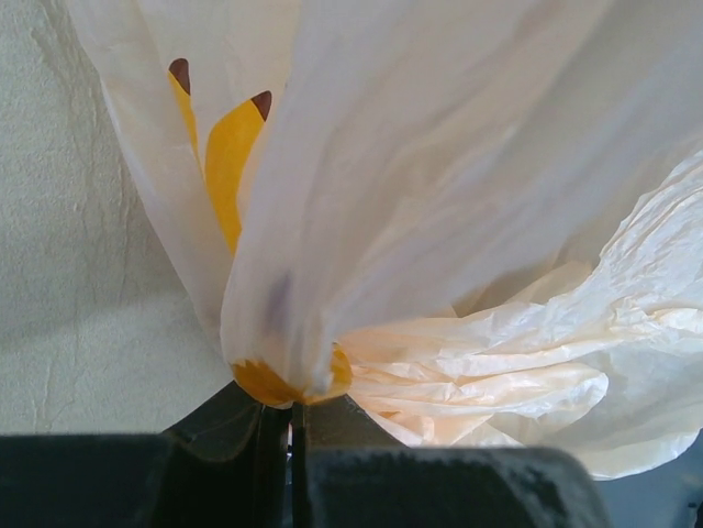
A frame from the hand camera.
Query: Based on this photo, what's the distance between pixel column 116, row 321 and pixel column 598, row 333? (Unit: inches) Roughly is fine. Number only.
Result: 8
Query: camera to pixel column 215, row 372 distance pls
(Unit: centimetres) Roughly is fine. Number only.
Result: 20
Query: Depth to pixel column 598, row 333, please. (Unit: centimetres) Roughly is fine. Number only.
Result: 22
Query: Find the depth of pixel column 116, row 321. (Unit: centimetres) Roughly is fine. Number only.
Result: 16
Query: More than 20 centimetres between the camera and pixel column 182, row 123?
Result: no
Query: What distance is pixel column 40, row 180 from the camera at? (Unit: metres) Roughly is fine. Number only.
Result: 0.14
